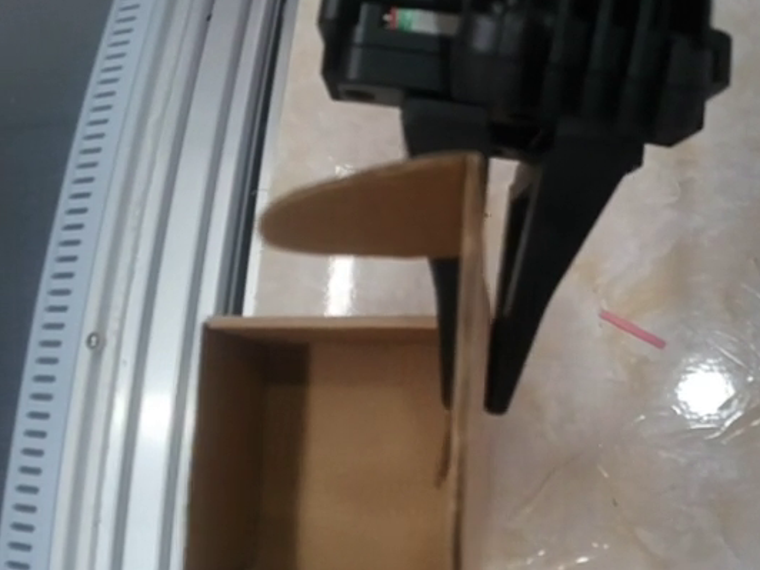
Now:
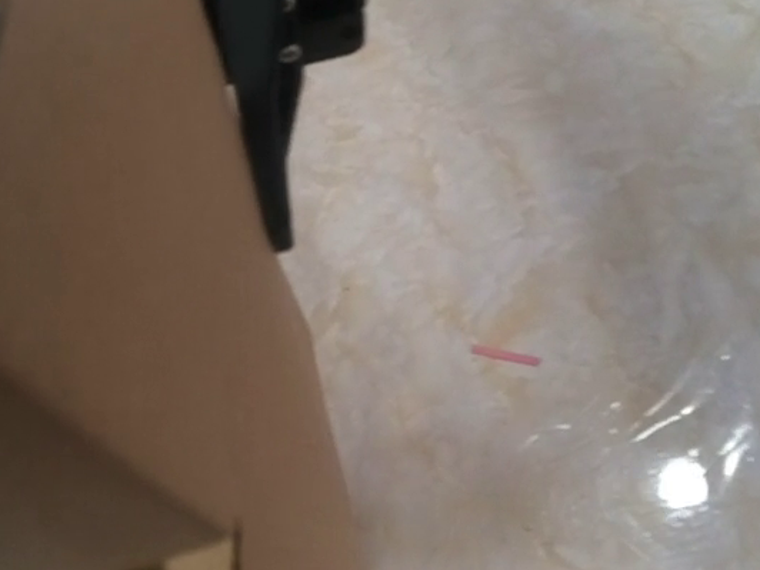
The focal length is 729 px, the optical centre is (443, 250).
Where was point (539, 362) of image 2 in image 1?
[664, 345]
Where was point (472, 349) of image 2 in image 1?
[600, 313]
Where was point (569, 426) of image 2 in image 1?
[676, 416]
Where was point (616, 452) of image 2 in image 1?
[714, 453]
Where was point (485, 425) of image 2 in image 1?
[597, 393]
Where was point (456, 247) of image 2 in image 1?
hidden
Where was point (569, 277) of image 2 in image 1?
[711, 265]
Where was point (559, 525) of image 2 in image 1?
[644, 507]
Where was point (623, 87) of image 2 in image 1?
out of view
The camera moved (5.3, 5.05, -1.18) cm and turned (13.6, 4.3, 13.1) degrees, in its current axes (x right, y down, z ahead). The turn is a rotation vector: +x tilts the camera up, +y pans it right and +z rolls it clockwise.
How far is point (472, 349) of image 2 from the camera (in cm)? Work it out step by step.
In image 1: (600, 313)
Lens distortion: small
Without the rotation = (600, 313) rotated by (-13.6, -4.3, -13.1) degrees = (580, 458)
Parallax in y = 458 - 349 = 109 px
Pixels from centre = 458 - 250 = 208 px
Depth = (focal length * move down - pixels from centre * move ahead) / parallax = (729 * 5.05 - 208 * (-1.18)) / 109 = (3681.45 - (-245.44)) / 109 = 3926.89 / 109 = 36.0 cm
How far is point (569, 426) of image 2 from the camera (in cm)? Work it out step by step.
In image 1: (676, 416)
Lens distortion: too large to triangulate
Depth by eye ≈ 33.1 cm
